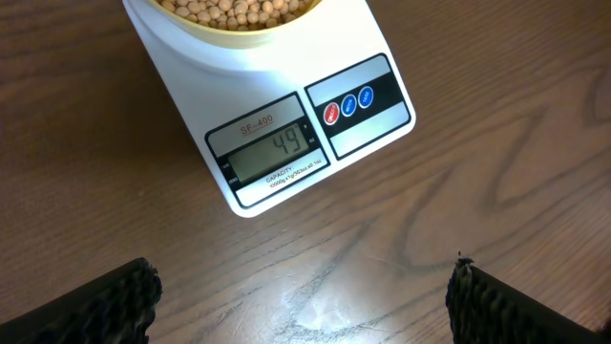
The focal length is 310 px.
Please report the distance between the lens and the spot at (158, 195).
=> 205 mm from the camera.
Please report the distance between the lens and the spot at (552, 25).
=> 288 mm from the camera.
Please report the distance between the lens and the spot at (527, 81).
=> 278 mm from the camera.
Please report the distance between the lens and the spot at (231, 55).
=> 187 mm from the camera.
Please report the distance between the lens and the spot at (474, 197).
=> 258 mm from the camera.
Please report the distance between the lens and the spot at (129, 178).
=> 202 mm from the camera.
